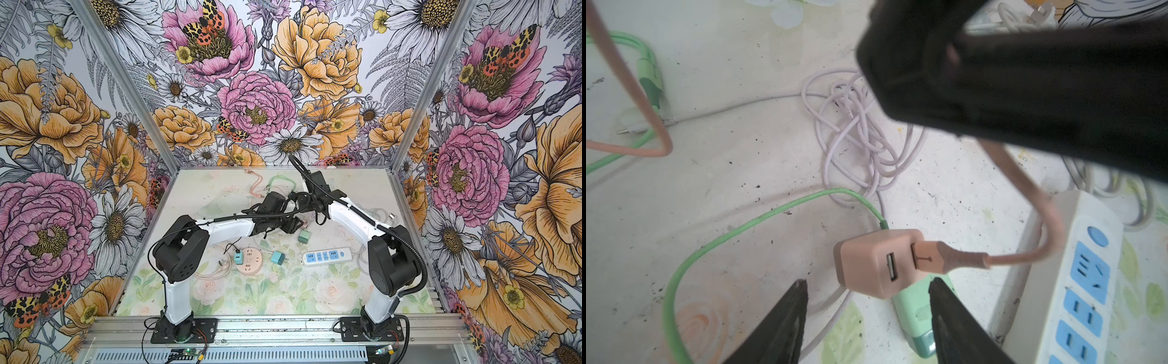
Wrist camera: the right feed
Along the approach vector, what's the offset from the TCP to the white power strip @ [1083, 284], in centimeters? 4.6
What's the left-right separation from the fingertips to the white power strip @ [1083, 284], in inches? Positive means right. 6.7
